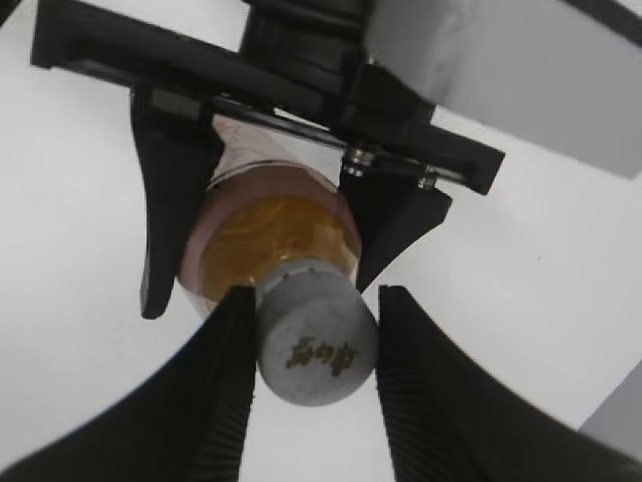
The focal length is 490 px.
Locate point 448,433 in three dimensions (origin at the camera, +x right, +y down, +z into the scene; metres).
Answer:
(0.016, 0.028, 0.065)

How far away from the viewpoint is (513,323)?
1.356 feet

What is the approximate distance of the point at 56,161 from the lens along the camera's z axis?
291 millimetres

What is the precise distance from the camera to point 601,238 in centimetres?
41.6

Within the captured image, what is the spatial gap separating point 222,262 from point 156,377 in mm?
65

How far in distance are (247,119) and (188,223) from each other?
0.125ft

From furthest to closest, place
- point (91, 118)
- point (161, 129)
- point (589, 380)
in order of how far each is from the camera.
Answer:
1. point (589, 380)
2. point (91, 118)
3. point (161, 129)

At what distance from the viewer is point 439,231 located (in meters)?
0.372

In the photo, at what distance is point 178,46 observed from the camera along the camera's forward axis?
12.8cm

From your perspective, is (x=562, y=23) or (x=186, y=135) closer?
(x=562, y=23)

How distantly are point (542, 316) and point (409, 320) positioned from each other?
368 mm

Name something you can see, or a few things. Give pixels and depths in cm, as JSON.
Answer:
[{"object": "cap", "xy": [317, 343], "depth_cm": 10.8}]

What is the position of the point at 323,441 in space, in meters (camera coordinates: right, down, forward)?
(0.000, 0.173, 0.391)

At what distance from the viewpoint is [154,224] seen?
14.3 cm

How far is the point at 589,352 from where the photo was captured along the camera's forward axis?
1.467 feet

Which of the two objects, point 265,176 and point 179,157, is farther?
point 265,176

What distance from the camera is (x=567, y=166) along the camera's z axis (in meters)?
0.388

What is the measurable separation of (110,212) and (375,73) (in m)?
0.234
